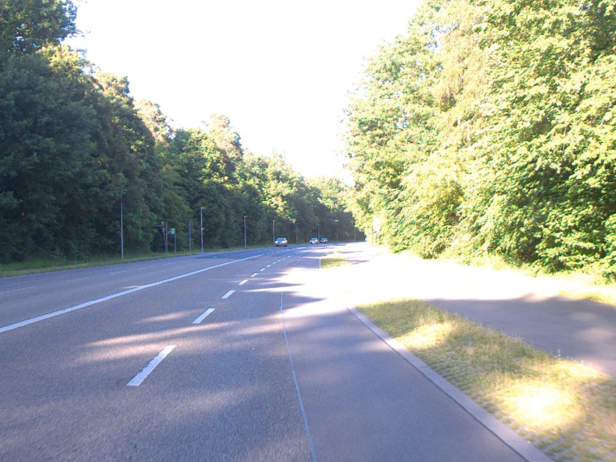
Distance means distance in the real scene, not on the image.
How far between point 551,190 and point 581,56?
4782 millimetres

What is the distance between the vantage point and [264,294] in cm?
2079

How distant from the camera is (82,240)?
56.6m

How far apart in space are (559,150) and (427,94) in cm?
3018

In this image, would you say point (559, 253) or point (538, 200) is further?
point (538, 200)

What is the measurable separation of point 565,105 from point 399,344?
38.1 feet

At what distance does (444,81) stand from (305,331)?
132 feet

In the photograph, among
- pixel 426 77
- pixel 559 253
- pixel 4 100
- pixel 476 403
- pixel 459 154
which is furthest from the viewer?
pixel 426 77

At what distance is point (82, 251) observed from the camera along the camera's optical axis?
185ft

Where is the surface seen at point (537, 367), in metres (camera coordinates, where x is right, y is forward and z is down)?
(2.69, 9.11, 1.53)

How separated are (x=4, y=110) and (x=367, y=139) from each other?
1180 inches

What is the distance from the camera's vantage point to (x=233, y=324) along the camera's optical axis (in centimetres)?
1365

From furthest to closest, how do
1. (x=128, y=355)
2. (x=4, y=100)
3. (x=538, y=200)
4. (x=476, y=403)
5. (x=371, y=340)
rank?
(x=4, y=100) → (x=538, y=200) → (x=371, y=340) → (x=128, y=355) → (x=476, y=403)

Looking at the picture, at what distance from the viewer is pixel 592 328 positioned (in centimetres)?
1298

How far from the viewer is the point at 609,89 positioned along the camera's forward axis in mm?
21520

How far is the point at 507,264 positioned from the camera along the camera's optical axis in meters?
31.8

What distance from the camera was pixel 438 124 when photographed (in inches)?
1967

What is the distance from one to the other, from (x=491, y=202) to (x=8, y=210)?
1016 inches

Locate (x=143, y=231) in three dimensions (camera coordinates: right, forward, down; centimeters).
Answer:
(-1490, 6820, 4)

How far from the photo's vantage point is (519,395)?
7685mm

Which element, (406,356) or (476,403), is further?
(406,356)

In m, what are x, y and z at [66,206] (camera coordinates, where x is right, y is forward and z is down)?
(-16.63, 51.94, -1.59)
